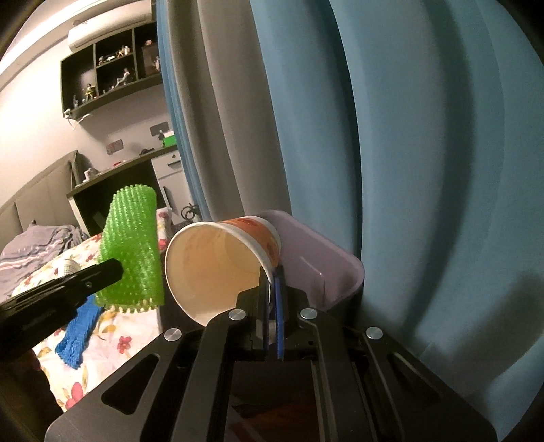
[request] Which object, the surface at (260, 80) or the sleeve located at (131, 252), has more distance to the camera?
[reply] The surface at (260, 80) is more distant.
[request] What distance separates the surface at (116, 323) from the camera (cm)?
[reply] Around 22.8cm.
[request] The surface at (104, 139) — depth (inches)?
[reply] It's about 53.7in away.
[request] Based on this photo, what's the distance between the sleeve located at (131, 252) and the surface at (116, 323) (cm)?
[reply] 19.2cm or so.
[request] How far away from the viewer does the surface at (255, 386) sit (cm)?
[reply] About 16.2cm from the camera.
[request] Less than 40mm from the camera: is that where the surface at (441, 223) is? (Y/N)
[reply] N
